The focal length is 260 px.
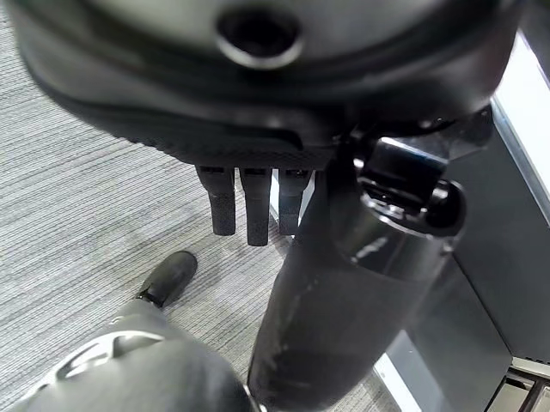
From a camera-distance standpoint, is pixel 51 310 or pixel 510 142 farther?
pixel 51 310

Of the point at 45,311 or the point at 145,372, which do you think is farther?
the point at 45,311

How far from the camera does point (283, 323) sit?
0.096 m

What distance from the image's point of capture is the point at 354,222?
6.5 cm

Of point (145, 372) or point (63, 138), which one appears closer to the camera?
point (145, 372)

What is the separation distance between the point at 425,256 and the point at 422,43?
0.149ft

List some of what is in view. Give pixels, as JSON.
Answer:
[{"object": "grey floor", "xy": [78, 197]}]

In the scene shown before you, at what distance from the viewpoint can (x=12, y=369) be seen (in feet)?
1.557

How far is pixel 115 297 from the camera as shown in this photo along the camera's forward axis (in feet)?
1.759

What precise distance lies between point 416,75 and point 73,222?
0.662 m

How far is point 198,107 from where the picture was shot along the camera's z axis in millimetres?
56

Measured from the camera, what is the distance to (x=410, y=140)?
0.060 meters

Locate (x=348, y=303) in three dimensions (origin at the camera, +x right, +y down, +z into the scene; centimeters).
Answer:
(1.9, 2.6, 7.7)

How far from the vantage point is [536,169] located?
21.8 centimetres

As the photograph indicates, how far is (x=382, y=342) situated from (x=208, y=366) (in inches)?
3.53

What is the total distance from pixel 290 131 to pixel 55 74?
48 mm

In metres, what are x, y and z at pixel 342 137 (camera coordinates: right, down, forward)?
(0.014, -0.020, 0.065)

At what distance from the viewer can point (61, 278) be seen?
0.511m
